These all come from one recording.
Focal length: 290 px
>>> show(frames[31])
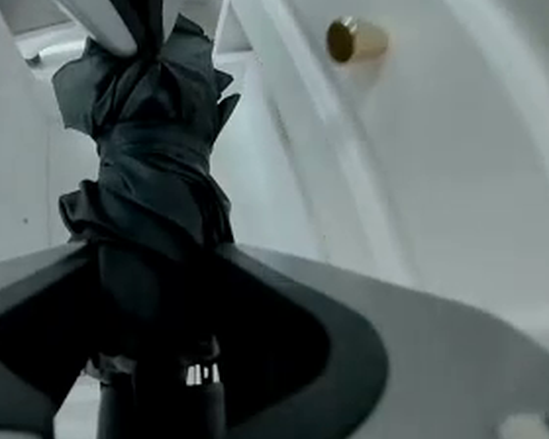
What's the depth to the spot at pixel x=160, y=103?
approx. 10.6 cm

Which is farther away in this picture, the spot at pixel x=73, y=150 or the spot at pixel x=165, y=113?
the spot at pixel x=73, y=150

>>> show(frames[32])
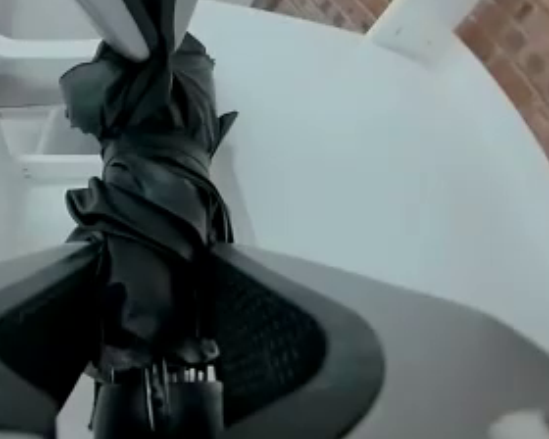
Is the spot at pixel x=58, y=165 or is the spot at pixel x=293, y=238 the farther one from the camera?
the spot at pixel x=58, y=165

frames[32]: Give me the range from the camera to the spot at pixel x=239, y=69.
approx. 29.3 cm

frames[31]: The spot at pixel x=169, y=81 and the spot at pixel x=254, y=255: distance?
approx. 7.6 cm

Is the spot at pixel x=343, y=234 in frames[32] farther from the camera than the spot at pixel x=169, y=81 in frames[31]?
yes

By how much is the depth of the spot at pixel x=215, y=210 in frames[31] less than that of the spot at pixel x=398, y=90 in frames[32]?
34.3 cm

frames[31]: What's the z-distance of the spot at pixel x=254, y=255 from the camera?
approx. 10.5 cm

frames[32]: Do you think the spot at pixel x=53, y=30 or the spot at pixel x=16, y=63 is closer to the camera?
the spot at pixel x=16, y=63

